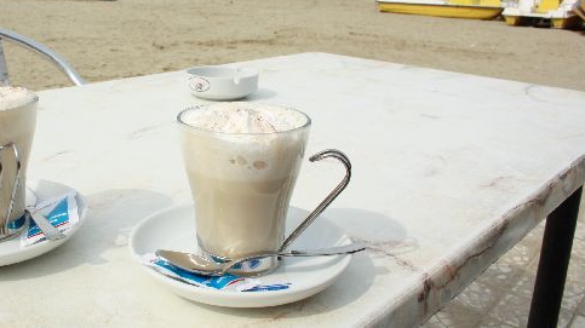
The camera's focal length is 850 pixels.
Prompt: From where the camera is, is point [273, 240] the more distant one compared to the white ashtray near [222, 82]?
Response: no

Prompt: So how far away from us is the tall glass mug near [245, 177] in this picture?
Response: 54.8 cm

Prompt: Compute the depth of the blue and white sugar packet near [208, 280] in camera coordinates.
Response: 53.2 cm

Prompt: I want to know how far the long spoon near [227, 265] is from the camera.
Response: 53.9 cm

